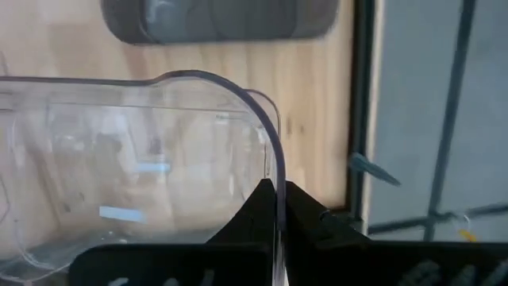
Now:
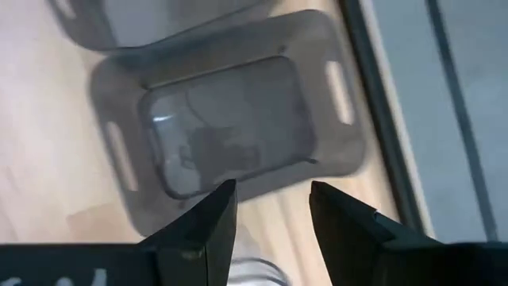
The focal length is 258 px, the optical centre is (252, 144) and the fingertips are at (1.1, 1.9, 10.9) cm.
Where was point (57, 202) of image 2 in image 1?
[38, 9]
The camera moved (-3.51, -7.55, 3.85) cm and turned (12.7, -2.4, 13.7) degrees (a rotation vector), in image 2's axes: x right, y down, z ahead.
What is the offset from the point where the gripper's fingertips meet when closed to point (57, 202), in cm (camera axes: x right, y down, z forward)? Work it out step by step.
In image 1: (38, 9)
Lens distortion: small
Without the rotation = (38, 9) rotated by (-12.7, 2.4, -13.7) degrees = (51, 124)
Shift in y = 124 − 202 = -78 px
Pixels from centre = 124 − 144 = -20 px
Depth = (focal length × move down − pixels from centre × move ahead) / shift = (258 × (-7.55) − (-20) × 3.85) / (-78) = (-1947.9 − (-77)) / (-78) = -1870.9 / (-78) = 24.0 cm
Right of the camera ≈ -18.3 cm
Down from the camera ≈ 5.5 cm
From the fingertips = (right, down, depth) − fingertips = (-18.3, 5.5, 24.0) − (1.1, 1.9, 10.9) = (-19.4, 3.6, 13.1) cm
Between the fingers? no
